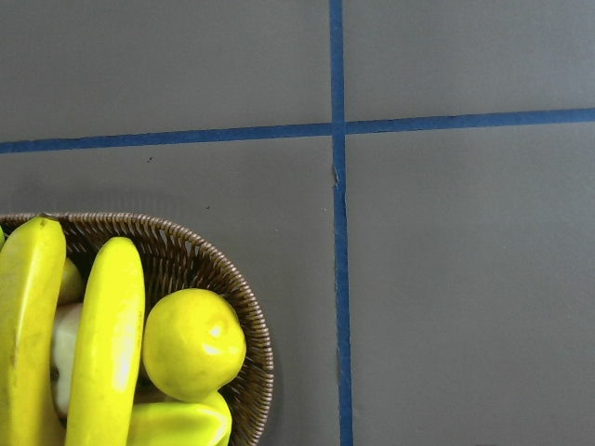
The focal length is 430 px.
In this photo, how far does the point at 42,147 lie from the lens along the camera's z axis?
1.230 feet

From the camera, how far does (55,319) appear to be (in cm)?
30.2

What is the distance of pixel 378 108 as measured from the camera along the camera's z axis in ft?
1.124

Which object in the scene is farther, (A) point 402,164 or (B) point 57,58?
(B) point 57,58

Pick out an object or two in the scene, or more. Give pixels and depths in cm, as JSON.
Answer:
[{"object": "round yellow fruit", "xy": [193, 343], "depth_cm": 28.3}]

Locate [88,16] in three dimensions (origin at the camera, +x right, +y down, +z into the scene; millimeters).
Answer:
(-181, -177, 369)

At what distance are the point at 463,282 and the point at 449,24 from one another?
203 mm

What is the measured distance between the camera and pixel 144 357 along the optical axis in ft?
0.954

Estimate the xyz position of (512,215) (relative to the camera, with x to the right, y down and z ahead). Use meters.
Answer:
(0.166, -0.005, 0.333)

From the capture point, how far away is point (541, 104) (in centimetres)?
33.0

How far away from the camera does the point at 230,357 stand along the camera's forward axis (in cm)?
29.3

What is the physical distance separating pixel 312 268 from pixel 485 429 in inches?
7.29

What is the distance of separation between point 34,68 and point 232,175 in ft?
0.662

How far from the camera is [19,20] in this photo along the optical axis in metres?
0.376

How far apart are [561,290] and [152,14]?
39.9 centimetres

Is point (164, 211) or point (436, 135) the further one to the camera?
point (164, 211)

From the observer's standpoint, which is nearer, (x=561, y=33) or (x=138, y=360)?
(x=138, y=360)

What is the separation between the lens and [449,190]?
33.7cm
